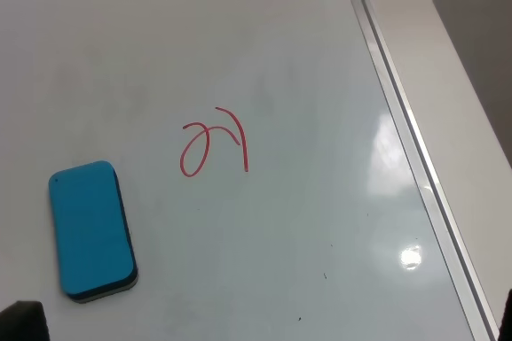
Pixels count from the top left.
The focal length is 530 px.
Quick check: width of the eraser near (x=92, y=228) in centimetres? 5.2
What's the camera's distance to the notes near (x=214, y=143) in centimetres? 45.8
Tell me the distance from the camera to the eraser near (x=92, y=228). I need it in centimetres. 39.8
